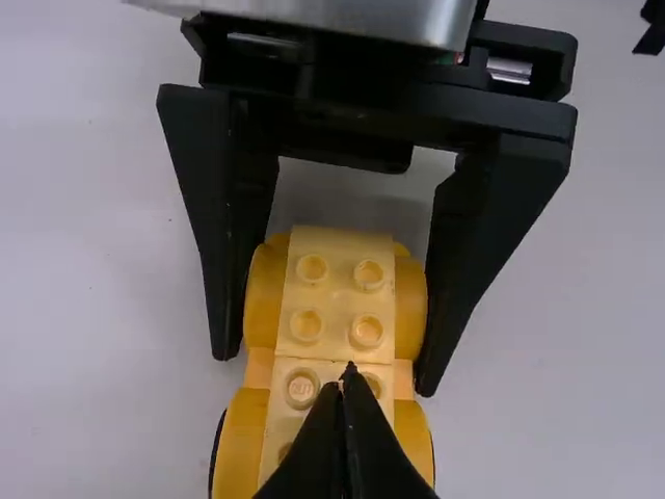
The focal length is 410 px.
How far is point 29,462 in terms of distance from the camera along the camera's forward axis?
120mm

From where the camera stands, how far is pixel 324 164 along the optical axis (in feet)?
0.58

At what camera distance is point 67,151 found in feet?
0.56

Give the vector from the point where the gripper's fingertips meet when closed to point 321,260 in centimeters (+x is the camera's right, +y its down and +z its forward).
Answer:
(-0.6, -3.2, 2.4)

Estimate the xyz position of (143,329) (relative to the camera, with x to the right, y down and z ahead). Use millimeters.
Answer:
(-69, 26, 140)

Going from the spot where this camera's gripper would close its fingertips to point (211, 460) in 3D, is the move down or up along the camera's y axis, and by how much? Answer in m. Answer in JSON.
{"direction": "down", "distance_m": 0.029}

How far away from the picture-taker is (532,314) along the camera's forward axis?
6.14 inches

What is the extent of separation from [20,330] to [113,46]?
143mm

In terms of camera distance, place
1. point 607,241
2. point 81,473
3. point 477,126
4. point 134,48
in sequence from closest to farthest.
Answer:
point 477,126, point 81,473, point 607,241, point 134,48

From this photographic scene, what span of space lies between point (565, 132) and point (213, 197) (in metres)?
0.09

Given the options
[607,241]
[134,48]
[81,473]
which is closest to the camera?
[81,473]

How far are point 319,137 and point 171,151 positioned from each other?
5.1cm

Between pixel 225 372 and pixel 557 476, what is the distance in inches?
4.51

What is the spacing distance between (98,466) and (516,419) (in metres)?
0.14

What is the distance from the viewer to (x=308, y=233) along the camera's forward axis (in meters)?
0.12

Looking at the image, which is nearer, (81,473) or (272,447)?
(272,447)

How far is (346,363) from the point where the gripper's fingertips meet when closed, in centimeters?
1.5

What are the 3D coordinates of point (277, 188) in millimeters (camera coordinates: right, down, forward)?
(-27, -27, 171)

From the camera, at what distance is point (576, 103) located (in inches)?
8.29

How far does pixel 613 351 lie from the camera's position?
0.15 meters

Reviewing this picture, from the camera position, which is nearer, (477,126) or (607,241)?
(477,126)

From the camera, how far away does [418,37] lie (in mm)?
67

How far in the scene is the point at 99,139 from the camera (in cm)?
17.3

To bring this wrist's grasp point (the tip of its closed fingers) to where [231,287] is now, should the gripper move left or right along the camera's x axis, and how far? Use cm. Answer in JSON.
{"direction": "left", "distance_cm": 3.3}

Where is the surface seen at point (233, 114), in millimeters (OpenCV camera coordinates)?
(-26, -34, 99)

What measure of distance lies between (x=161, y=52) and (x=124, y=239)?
105 millimetres

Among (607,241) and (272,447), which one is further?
(607,241)
